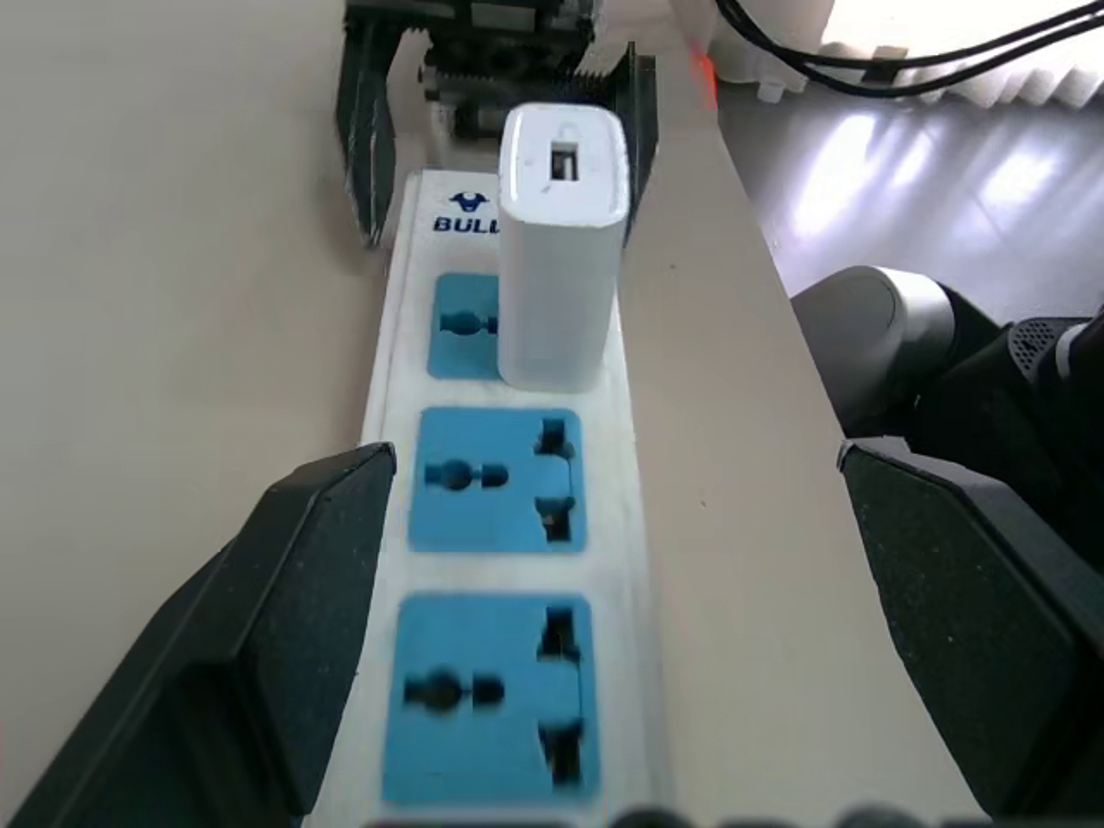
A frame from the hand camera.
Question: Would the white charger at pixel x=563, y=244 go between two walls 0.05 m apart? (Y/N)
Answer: Y.

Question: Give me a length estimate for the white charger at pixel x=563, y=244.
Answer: Around 6.1 cm.

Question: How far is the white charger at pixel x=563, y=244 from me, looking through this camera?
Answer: Around 12.7 cm.

